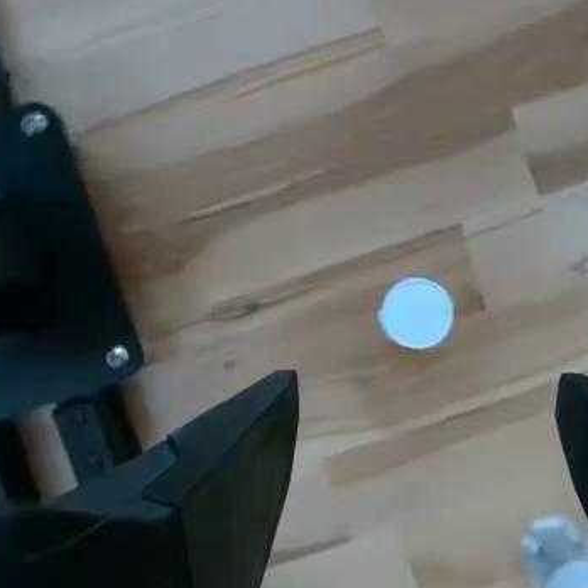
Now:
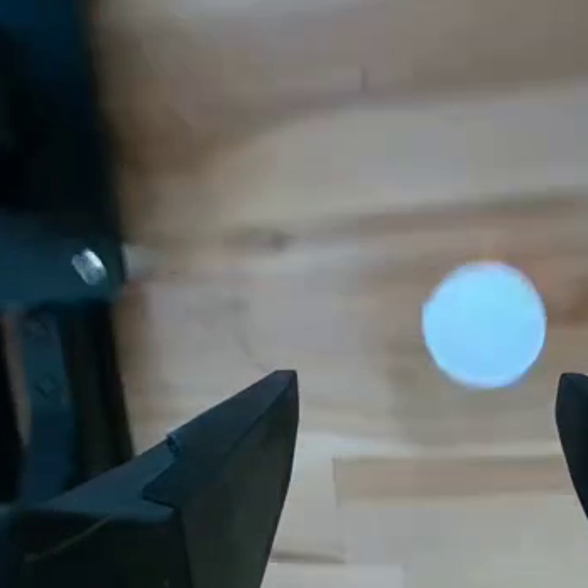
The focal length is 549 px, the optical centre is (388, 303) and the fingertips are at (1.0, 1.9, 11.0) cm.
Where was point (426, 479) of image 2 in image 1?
[400, 452]
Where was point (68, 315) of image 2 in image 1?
[95, 401]
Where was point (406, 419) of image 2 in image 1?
[374, 412]
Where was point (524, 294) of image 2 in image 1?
[438, 288]
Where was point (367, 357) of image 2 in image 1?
[334, 375]
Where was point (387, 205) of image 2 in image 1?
[324, 264]
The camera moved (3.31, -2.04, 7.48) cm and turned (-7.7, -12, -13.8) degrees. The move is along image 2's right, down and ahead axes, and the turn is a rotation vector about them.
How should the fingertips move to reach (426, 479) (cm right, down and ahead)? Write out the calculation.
Match in image 1: (400, 452)
Lens distortion: small
Without the rotation = (400, 452) rotated by (7.7, 12, 13.8) degrees = (487, 390)
Disparity in y = 390 - 479 = -89 px
Pixels from centre = 390 - 303 = 87 px
Depth = (focal length × move down - pixels from centre × move ahead) / disparity = (549 × (-2.04) - 87 × 7.48) / (-89) = (-1119.96 - 650.76) / (-89) = -1770.72 / (-89) = 19.9 cm
Right of the camera = (x - centre x) × depth / focal length = (426 - 388) × 19.9 / 549 = 1.4 cm
Down from the camera = (y - centre y) × depth / focal length = (479 - 303) × 19.9 / 549 = 6.4 cm
Offset = (right, down, depth) - fingertips = (1.4, 6.4, 19.9) - (1.0, 1.9, 11.0) = (0.4, 4.5, 8.9) cm
Would the fingertips close on that exact spot? no
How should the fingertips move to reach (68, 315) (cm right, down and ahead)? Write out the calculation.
Match in image 1: (95, 401)
Lens distortion: small
Without the rotation = (95, 401) rotated by (7.7, 12, 13.8) degrees = (225, 269)
Disparity in x = 225 - 68 = 157 px
Pixels from centre = 225 - 388 = -163 px
Depth = (focal length × move right - pixels from centre × move ahead) / disparity = (549 × 3.31 - (-163) × 7.48) / 157 = (1817.19 - (-1219.24)) / 157 = 3036.43 / 157 = 19.3 cm
Right of the camera = (x - centre x) × depth / focal length = (68 - 388) × 19.3 / 549 = -11.2 cm
Down from the camera = (y - centre y) × depth / focal length = (315 - 303) × 19.3 / 549 = 0.4 cm
Offset = (right, down, depth) - fingertips = (-11.2, 0.4, 19.3) - (1.0, 1.9, 11.0) = (-12.2, -1.5, 8.3) cm
Would the fingertips close on that exact spot? no
